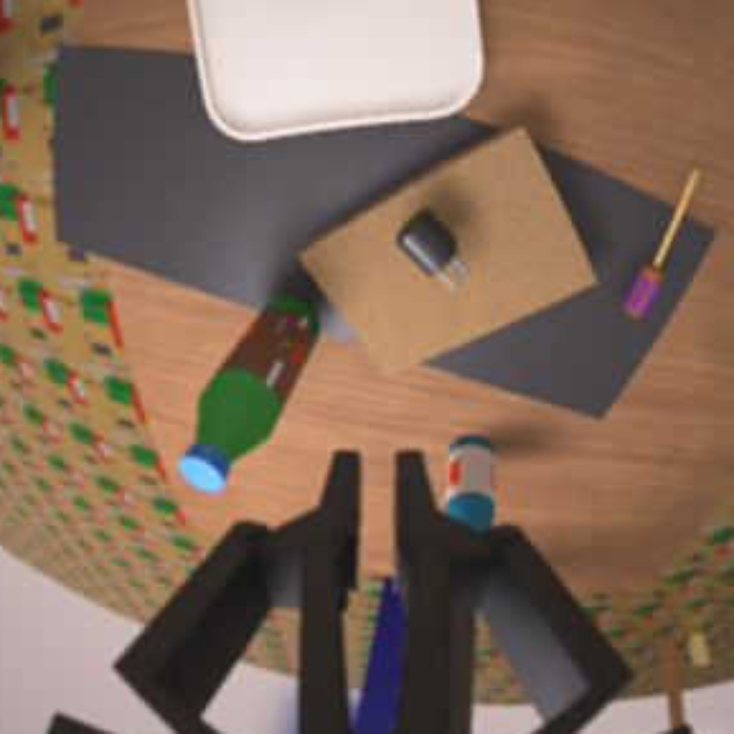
**Question:** Which direction, left or right, aligns the end effector with the bottle at (250, 389)?
**Answer:** Left.

**Question:** How much lateral travel brings the tool tip in line with the box at (493, 245) (inches)?
**Answer:** 3.0 in to the right.

**Question:** up or down, gripper frame, gripper line to the box at (493, 245), how far
(in inches)
**Answer:** 0.7 in up.

**Question:** In which direction and by how much should the end effector translate sideways to align with the screwdriver at (651, 267) (inches)?
**Answer:** 8.1 in to the right.

**Question:** Where does the bottle at (471, 481) sit, left or right, with respect to the gripper?
**Answer:** Right.

**Question:** pointing line of jaws within 0.95 in of the charger at (430, 245)
Reply YES or NO.
**Answer:** NO.

**Question:** Across and up/down, how far is the tray at (349, 16) from where the TCP is pointing (inches)?
**Answer:** 0.9 in to the left, then 6.9 in up.

